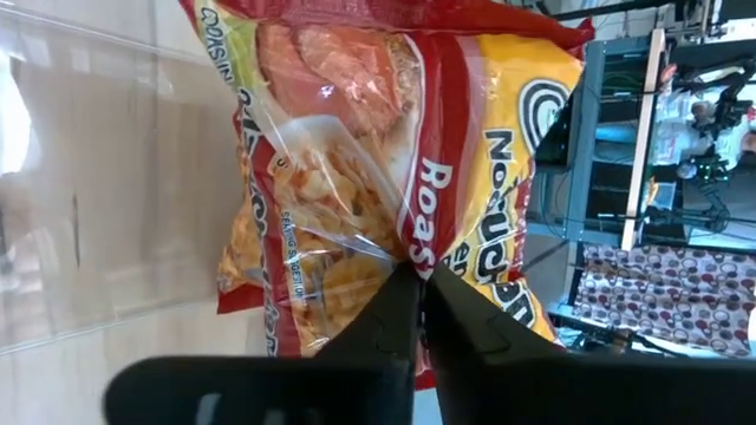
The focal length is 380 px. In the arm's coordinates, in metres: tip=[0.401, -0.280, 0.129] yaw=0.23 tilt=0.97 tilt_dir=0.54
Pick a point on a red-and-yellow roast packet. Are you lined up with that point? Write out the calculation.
Red-and-yellow roast packet: pixel (390, 155)
Where the gripper would land, going straight down: (205, 240)
Gap right in the picture ≈ -0.013 m (measured in the arm's xy plane; from this camera angle, the point appears right of the landing spot)
Gap up in the picture ≈ 0.035 m
Picture right, in the arm's axes = (cos(yaw), sin(yaw)) = (cos(0.23), sin(0.23)) = (0.974, 0.228)
Picture up, in the arm's axes = (-sin(yaw), cos(yaw)) = (-0.228, 0.974)
Move = gap right × picture right + gap up × picture up = -0.013 × (0.974, 0.228) + 0.035 × (-0.228, 0.974) = (-0.021, 0.031) m
Target = tip + move = (0.401, -0.280) + (-0.021, 0.031) = (0.380, -0.249) m
Distance to move = √((-0.021)² + 0.031²) = 0.037 m
Lined up (within 0.02 m)? 0.037 ≥ 0.02, so no
